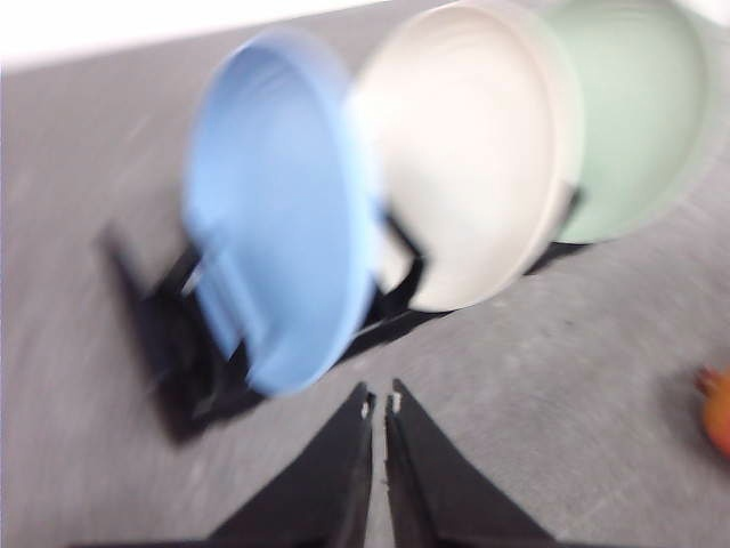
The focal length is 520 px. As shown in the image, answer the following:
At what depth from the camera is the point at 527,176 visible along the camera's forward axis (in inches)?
12.90

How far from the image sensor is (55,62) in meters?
0.57

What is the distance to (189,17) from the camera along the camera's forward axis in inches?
24.54

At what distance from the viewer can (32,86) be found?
1.786 ft

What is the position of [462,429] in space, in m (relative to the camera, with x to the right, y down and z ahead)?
(0.055, 0.105, 0.349)

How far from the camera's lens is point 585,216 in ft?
1.41

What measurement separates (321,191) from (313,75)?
0.206 ft

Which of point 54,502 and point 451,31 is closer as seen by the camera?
point 54,502

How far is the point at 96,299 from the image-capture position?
15.34 inches

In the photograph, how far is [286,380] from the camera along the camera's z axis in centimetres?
30.9

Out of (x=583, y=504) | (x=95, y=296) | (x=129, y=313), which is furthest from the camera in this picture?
(x=95, y=296)

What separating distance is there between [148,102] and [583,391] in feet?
1.65

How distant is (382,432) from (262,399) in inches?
9.99

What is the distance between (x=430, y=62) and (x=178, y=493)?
330 mm

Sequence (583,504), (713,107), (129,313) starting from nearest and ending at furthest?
1. (129,313)
2. (583,504)
3. (713,107)

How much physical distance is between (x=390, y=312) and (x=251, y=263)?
10.5 centimetres

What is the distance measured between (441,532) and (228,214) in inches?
13.16

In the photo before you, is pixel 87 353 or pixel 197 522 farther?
pixel 87 353

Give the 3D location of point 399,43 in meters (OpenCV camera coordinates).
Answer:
(0.014, -0.167, 0.378)

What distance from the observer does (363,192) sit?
240 mm

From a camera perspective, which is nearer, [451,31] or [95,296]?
[451,31]

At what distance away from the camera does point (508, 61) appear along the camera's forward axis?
1.082 ft

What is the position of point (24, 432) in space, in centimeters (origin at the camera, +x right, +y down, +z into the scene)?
(-22.2, 9.9, 32.4)
